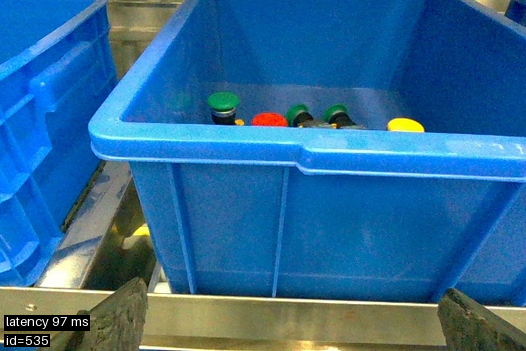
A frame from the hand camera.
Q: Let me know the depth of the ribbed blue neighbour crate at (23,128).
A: It's about 286 mm away.
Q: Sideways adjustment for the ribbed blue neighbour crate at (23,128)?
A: Looks like 196 mm to the left.
